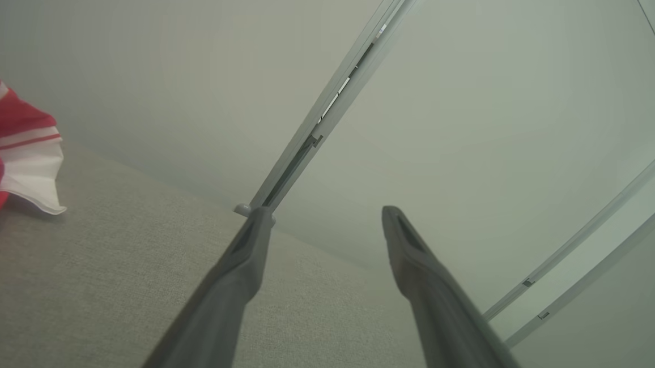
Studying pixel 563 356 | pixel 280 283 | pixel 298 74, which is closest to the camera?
pixel 280 283

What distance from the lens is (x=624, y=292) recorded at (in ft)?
2.690

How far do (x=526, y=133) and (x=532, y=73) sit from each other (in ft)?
0.542

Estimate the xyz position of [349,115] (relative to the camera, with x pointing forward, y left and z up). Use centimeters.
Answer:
(69.0, -5.3, 16.8)

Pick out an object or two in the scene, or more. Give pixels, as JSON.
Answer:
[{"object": "garment", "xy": [10, 143]}]

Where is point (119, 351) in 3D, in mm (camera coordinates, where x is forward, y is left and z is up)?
(187, 148, -118)

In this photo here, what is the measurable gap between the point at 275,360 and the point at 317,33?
1.938 ft

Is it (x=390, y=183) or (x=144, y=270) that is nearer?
(x=144, y=270)

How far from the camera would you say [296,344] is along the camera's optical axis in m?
0.283

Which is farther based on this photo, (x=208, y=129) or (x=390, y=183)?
(x=390, y=183)

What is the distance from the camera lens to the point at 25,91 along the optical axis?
541 mm

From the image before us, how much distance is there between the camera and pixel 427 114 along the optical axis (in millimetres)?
719

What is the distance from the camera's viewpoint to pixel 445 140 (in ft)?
2.486

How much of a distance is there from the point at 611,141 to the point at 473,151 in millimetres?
501

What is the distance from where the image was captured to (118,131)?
605 mm

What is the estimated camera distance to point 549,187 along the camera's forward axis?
2.904 ft

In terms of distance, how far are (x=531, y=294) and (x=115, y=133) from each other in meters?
1.432

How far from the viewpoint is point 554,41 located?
68.8 centimetres
